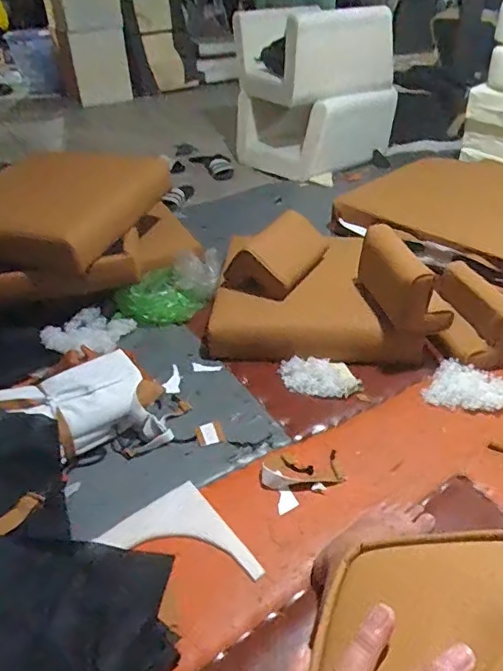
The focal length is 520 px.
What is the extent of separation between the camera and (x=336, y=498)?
1.016 meters

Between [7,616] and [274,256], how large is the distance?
1016mm

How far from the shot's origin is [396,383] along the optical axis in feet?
4.154

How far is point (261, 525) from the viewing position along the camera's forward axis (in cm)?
97.7

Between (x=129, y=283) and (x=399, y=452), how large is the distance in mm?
881

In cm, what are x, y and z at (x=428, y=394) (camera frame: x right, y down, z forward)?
(41.9, 13.9, 122.0)

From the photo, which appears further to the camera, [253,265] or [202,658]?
[253,265]

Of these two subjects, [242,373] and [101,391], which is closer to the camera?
[101,391]

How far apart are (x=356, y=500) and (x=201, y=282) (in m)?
0.857

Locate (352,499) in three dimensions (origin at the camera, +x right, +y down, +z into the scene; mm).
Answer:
(198, 322, 1013)

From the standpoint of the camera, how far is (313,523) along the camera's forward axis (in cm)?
97.4

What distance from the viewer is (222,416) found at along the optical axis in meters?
1.192

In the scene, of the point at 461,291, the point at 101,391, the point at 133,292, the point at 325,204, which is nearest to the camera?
the point at 101,391

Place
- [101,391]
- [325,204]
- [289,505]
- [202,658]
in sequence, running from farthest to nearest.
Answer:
[325,204]
[101,391]
[289,505]
[202,658]

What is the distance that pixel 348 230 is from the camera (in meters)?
1.976

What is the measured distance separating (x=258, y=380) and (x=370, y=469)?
0.367 meters

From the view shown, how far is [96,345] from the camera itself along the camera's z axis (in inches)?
54.87

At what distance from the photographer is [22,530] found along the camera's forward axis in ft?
3.046

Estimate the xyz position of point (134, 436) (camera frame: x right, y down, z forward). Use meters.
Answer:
(-0.258, 0.224, 1.144)

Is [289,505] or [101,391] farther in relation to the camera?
[101,391]

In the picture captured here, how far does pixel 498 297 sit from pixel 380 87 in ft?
5.181

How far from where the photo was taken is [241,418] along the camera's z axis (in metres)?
1.185

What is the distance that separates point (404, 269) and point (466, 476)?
49.0 cm
